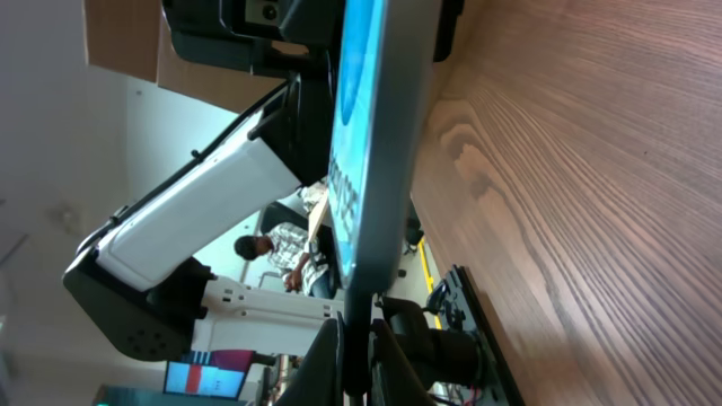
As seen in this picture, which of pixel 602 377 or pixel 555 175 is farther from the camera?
pixel 555 175

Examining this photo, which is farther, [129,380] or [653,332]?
[129,380]

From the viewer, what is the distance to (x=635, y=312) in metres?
0.319

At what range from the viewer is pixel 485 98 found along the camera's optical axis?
63.8 cm

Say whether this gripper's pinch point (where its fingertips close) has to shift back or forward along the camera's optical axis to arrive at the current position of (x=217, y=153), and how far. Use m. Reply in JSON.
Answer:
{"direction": "forward", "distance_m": 0.179}

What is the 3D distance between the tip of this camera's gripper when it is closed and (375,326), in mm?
12

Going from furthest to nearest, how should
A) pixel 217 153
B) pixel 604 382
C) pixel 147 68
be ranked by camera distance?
1. pixel 147 68
2. pixel 604 382
3. pixel 217 153

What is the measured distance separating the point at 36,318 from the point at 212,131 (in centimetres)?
235.3

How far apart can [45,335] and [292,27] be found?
4317 millimetres

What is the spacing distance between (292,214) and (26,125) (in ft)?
6.010

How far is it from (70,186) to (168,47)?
251.0 centimetres

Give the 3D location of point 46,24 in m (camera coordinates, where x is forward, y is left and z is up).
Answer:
(2.133, 1.827, 1.050)

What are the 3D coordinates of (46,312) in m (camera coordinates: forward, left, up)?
(3.110, 2.668, -0.949)

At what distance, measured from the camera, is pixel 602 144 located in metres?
0.392

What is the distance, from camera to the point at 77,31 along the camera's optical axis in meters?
2.166

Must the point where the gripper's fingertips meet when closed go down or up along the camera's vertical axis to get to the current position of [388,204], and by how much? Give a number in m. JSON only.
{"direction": "up", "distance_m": 0.035}

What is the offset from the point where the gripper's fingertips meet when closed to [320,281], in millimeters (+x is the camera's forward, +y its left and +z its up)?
(2488, 257, -521)

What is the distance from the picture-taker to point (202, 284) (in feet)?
1.187

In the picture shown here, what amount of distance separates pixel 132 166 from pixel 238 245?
104.4 cm

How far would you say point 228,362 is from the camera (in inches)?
64.24

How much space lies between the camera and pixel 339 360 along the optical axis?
72mm

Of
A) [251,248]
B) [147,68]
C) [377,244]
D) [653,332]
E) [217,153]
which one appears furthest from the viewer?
[251,248]

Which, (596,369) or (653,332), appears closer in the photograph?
(653,332)

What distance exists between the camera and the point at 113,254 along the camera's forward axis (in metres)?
0.294

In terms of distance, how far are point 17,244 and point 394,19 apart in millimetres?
3796

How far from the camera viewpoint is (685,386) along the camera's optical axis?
0.899 ft

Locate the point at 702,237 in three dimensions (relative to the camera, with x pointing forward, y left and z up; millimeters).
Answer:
(286, -273, -28)
